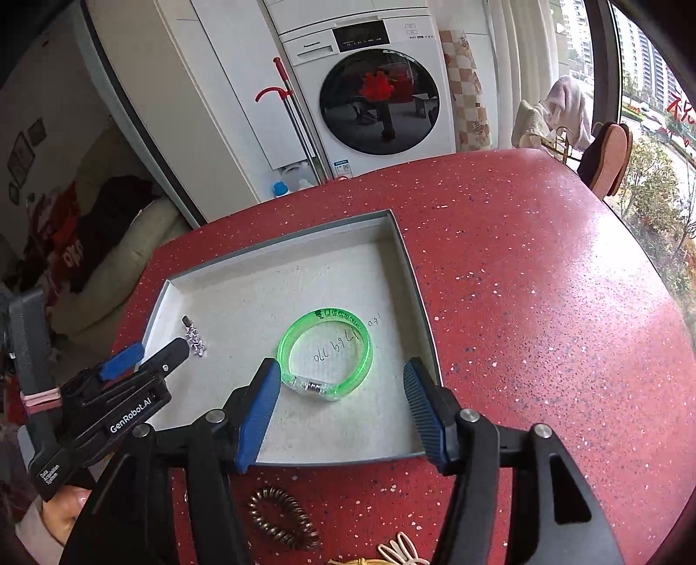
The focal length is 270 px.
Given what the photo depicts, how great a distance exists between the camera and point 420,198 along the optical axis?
29.9 cm

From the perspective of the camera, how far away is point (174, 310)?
0.30 meters

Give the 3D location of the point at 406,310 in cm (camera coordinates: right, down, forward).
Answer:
(5.3, 1.1, 21.2)

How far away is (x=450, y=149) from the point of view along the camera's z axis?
3.348 feet

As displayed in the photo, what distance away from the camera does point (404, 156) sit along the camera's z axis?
3.486ft

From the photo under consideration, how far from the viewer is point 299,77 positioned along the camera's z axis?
766 millimetres

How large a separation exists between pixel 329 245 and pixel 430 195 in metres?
0.14

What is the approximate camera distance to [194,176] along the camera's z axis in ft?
2.69

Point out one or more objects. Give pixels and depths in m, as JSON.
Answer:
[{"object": "red desk", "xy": [543, 304], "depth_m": 0.178}]

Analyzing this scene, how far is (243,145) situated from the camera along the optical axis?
889 millimetres

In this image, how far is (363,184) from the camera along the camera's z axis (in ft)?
1.15

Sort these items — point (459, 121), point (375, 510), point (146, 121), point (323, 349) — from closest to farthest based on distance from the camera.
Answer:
point (375, 510)
point (323, 349)
point (146, 121)
point (459, 121)

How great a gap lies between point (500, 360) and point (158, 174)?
1166mm

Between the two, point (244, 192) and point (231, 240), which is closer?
point (231, 240)

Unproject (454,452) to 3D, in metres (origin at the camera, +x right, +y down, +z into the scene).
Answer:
(0.033, 0.045, 0.063)

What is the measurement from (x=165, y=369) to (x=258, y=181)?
3.231 feet

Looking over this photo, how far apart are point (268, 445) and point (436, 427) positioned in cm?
15.2

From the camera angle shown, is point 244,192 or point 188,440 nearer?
point 188,440
